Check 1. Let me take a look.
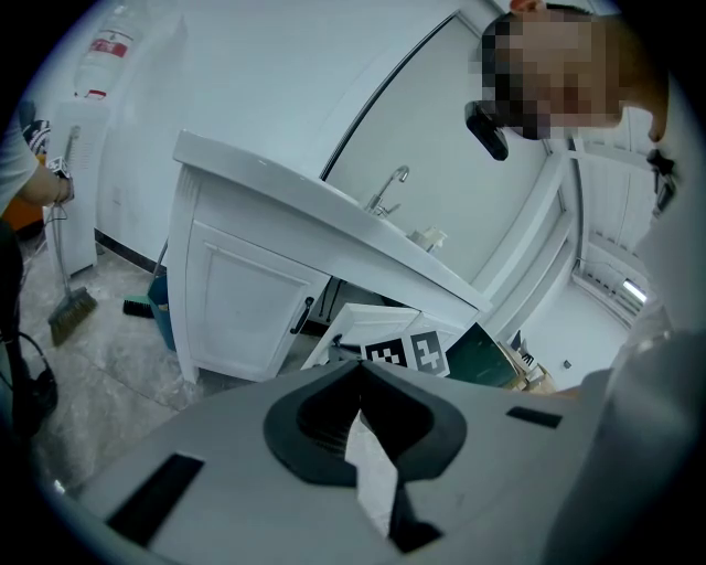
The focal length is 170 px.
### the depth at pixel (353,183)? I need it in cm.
About 78.3 centimeters.

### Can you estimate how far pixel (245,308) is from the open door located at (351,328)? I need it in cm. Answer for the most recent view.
Approximately 24.5 centimeters.

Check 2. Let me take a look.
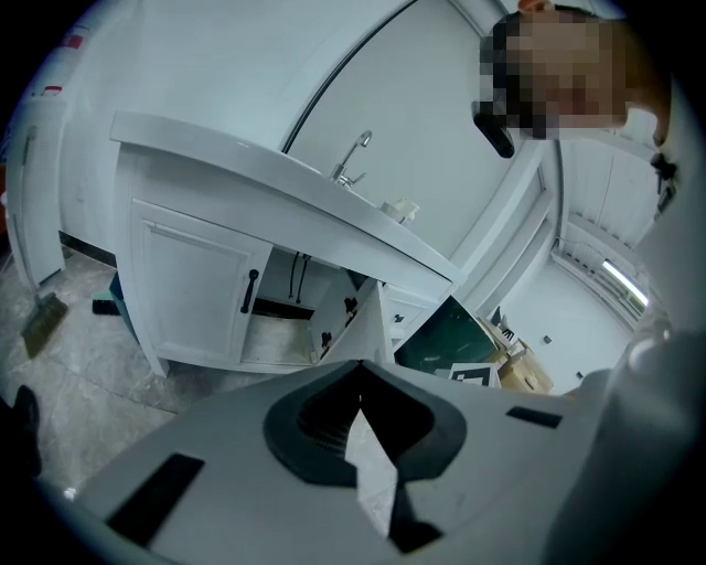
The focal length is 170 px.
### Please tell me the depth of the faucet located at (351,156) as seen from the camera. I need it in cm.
56.6 centimeters or so.

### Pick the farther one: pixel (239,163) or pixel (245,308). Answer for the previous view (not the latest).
Pixel (245,308), by depth.

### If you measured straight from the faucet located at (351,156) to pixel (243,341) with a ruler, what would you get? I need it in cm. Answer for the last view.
Roughly 74.6 centimeters.

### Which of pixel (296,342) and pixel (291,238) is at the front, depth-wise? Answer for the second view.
That's pixel (291,238).

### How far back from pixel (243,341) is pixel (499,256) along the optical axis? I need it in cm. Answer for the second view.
Looks like 140.5 centimeters.

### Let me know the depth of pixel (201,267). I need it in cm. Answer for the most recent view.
Roughly 25.5 centimeters.

